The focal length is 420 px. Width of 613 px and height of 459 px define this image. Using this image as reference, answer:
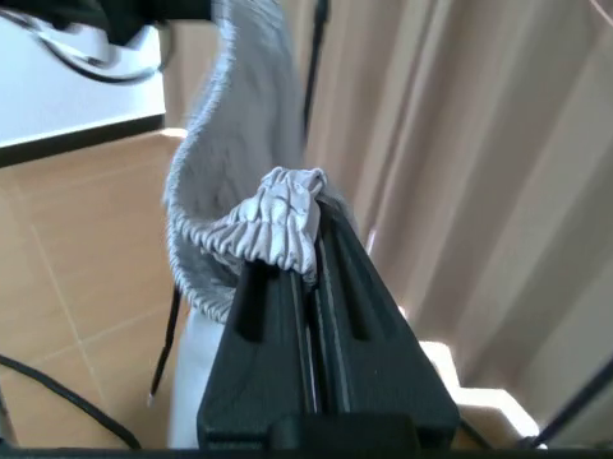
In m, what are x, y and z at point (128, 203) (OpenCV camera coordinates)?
(-0.667, -0.099, 1.518)

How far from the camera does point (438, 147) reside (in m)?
0.90

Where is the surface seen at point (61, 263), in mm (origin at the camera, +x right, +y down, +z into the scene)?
(-778, 108, 1267)

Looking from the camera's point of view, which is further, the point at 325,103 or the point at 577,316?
the point at 325,103

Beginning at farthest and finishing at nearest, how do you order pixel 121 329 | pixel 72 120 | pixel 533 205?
pixel 72 120
pixel 121 329
pixel 533 205

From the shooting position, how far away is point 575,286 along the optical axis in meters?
0.84

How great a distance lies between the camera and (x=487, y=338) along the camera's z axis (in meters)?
1.04

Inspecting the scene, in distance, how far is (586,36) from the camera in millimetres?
652

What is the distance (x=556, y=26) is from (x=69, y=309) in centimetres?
127.7

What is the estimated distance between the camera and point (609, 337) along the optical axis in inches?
32.79

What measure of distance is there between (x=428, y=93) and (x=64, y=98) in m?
1.58

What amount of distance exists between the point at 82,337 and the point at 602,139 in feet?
3.98

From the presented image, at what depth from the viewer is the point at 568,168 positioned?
0.76 m

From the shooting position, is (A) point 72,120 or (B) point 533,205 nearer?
(B) point 533,205

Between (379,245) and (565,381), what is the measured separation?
50.1 cm

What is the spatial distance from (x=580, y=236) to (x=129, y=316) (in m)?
1.07

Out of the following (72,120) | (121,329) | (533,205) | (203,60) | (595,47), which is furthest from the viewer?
(72,120)

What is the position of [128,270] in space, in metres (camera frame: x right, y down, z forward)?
(-0.557, 0.130, 1.268)

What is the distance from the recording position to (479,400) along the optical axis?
1.04 m

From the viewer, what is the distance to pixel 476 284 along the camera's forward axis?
0.99 meters

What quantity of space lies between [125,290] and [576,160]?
3.733 ft

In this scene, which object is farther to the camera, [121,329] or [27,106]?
[27,106]

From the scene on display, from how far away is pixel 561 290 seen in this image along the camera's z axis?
0.86 m
